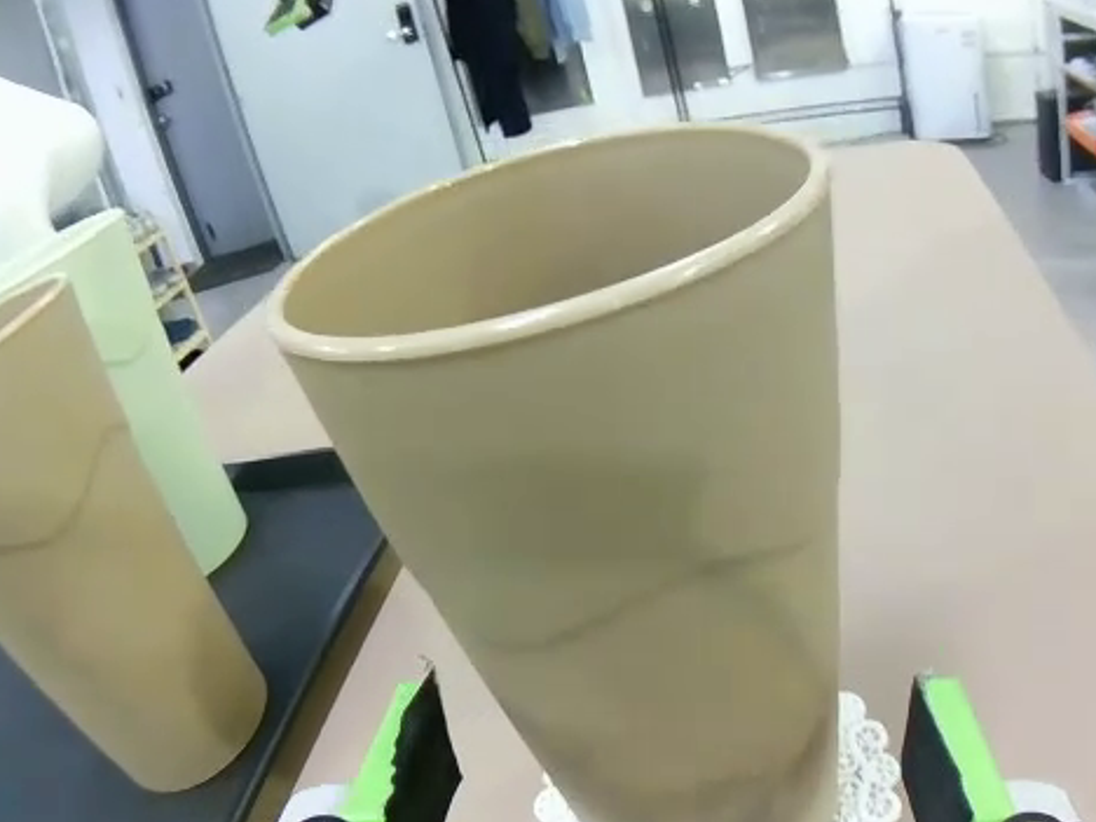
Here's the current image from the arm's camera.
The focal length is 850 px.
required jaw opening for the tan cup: 0.07 m
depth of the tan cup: 0.10 m
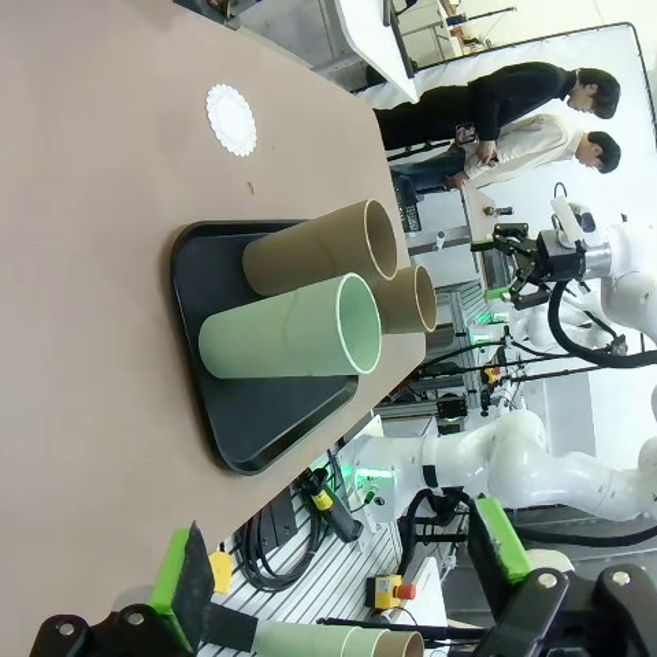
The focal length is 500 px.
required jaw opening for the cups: 0.07 m
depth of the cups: 0.41 m
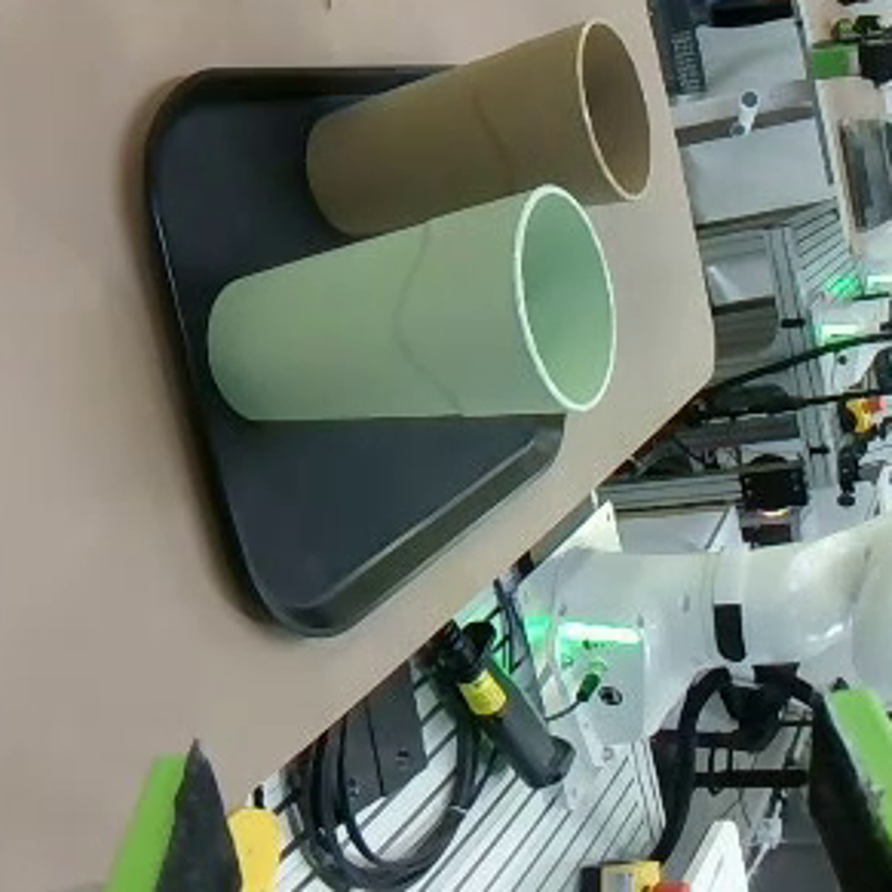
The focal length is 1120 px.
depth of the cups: 0.40 m
